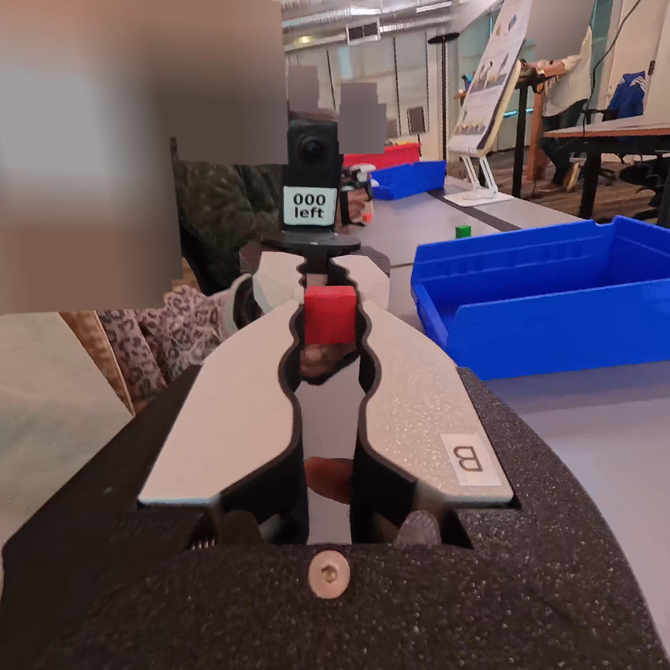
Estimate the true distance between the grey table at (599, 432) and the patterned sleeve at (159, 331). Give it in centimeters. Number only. 43.3
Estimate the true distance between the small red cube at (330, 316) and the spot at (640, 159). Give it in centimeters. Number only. 429.1
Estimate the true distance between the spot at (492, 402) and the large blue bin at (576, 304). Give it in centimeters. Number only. 31.4
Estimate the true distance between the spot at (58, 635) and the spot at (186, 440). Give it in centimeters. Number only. 3.3
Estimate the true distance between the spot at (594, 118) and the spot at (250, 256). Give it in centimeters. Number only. 558.6
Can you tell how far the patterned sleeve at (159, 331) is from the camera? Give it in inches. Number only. 14.9
